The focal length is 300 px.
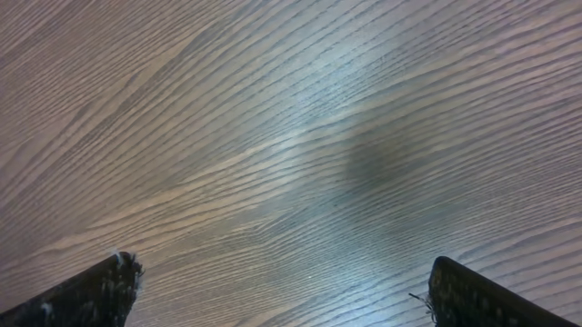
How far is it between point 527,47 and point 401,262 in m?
0.21

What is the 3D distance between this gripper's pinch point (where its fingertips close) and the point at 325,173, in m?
0.19

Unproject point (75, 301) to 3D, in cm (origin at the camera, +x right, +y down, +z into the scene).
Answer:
(-4.8, 3.1, 6.5)

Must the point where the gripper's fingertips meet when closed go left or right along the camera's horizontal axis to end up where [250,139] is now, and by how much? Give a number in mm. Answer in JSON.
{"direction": "left", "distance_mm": 36}

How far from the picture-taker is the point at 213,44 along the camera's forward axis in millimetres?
278

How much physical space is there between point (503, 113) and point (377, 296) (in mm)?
199

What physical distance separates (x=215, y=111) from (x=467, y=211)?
24.9cm

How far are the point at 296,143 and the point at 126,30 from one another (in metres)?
0.21

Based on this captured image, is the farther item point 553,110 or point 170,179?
point 170,179

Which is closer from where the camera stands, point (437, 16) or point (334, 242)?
point (437, 16)

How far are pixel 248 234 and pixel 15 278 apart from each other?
33.1 cm

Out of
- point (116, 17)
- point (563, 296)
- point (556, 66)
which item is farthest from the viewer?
point (116, 17)

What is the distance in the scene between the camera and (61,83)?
31.9 centimetres

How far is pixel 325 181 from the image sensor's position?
10.94 inches

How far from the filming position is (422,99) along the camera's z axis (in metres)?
0.25

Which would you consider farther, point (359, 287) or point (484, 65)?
point (359, 287)

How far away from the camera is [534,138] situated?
0.779 feet

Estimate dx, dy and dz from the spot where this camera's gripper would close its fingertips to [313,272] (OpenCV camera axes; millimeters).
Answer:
(25, 76, 201)

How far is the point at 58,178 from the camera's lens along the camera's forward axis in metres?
0.34

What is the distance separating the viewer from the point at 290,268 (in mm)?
300

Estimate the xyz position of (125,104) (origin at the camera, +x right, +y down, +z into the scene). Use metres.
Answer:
(-0.171, -0.061, 0.307)

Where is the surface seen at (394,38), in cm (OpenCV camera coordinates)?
(8.9, -10.4, 24.6)

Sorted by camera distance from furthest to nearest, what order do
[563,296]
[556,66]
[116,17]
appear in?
1. [116,17]
2. [563,296]
3. [556,66]

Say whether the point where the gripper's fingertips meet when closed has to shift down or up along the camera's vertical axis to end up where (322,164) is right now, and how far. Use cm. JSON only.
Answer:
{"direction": "up", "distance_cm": 3.2}

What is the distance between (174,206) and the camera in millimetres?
315

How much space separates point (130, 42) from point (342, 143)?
23.4cm

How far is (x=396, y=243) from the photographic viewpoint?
0.899 ft
